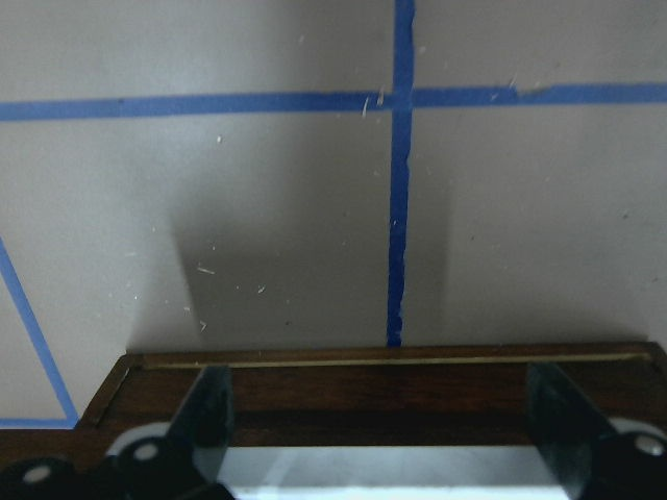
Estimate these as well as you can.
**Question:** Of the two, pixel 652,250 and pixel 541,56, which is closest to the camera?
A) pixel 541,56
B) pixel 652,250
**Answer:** A

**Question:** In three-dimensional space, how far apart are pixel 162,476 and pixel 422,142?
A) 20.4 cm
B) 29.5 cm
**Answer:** A

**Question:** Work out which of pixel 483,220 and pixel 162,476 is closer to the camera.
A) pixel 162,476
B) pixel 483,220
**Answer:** A

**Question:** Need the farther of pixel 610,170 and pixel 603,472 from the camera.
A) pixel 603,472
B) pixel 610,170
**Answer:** B

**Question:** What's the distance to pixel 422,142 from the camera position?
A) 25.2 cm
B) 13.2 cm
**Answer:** A

